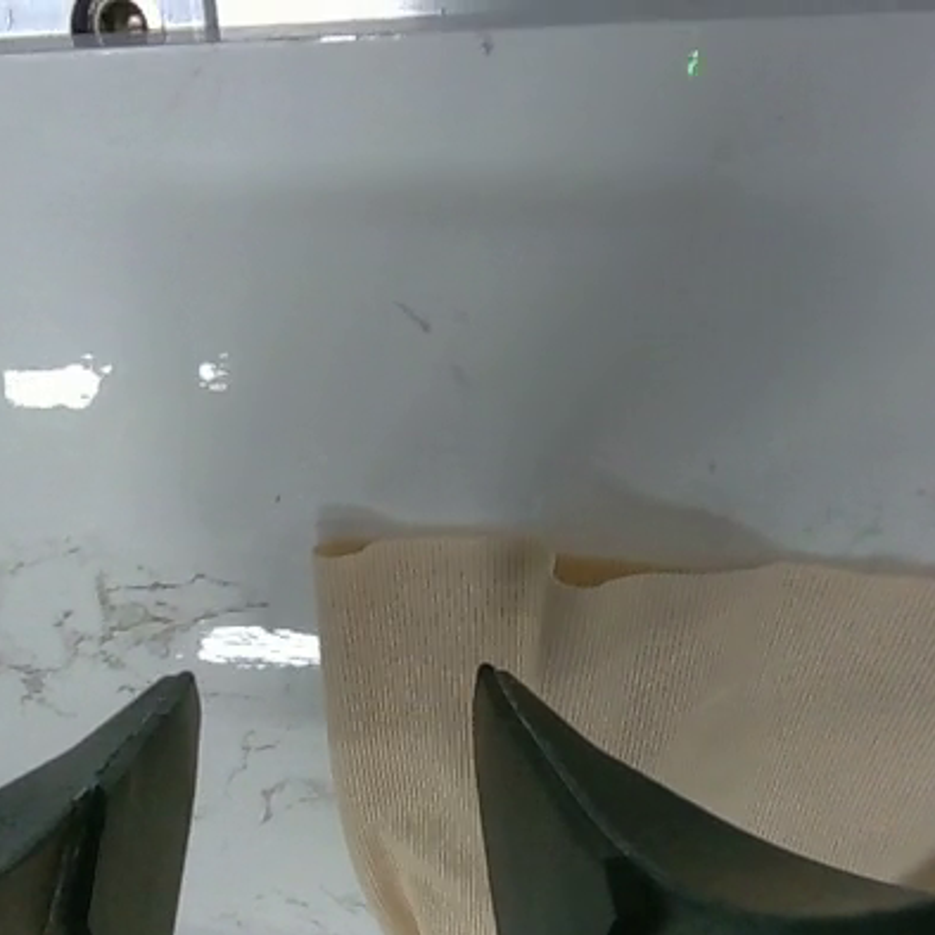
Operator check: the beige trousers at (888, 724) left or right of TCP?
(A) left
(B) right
B

